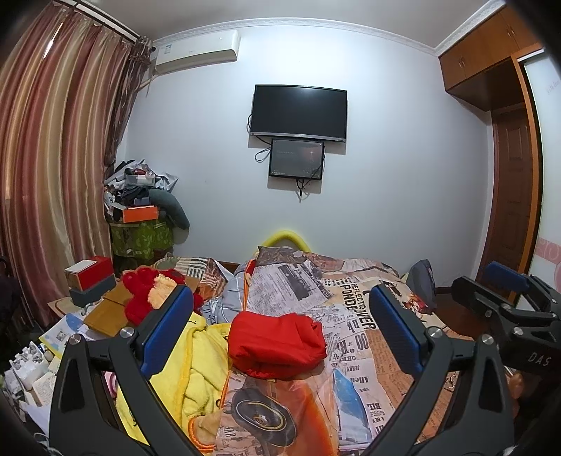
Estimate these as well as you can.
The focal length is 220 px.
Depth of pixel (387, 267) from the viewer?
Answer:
99.7 centimeters
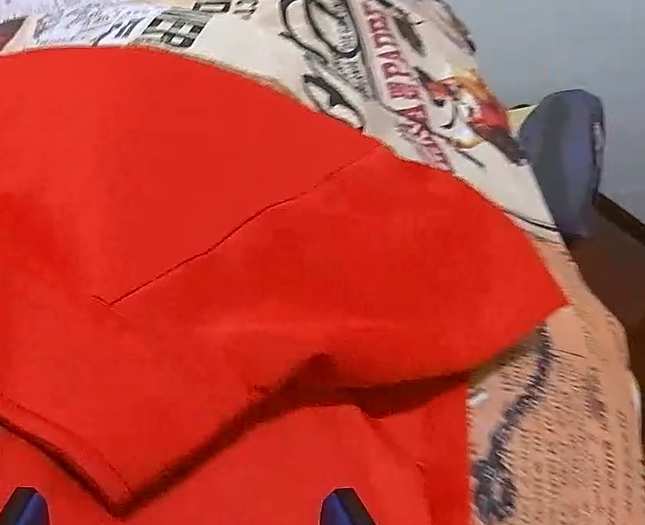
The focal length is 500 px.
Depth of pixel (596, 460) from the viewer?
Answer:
22.4 centimeters
